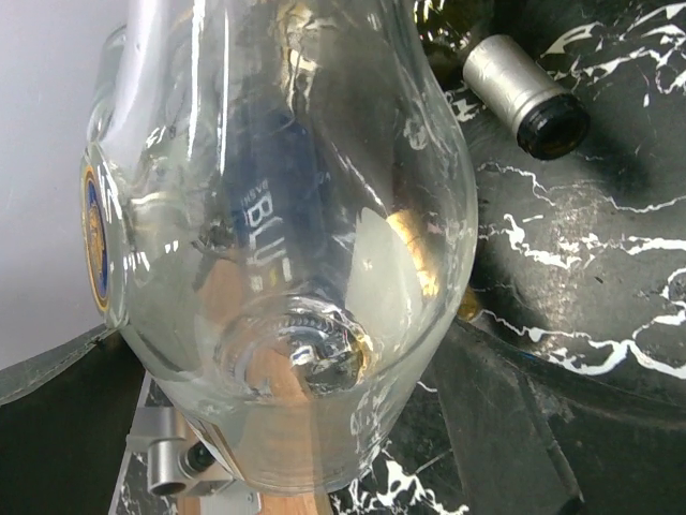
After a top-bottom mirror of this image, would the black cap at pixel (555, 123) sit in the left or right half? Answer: right
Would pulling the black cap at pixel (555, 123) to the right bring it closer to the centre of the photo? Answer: no
